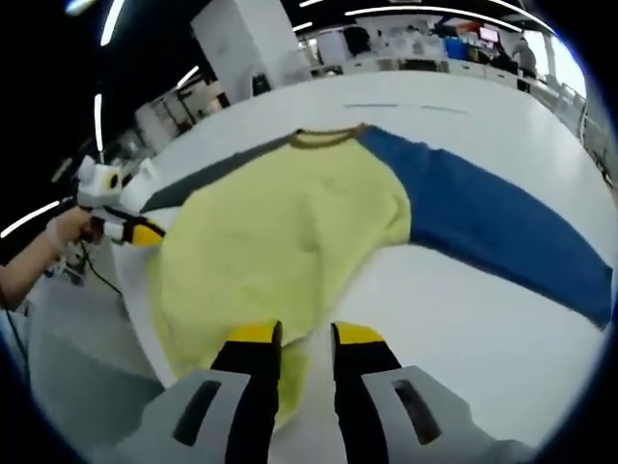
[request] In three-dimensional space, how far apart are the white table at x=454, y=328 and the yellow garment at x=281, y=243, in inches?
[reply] 6.1
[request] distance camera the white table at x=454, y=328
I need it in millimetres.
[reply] 94
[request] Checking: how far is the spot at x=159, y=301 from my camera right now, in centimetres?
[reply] 19.2
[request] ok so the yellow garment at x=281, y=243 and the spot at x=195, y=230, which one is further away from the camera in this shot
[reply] spot at x=195, y=230
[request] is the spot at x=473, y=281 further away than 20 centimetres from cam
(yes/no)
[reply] No
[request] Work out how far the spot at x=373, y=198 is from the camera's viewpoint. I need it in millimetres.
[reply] 178
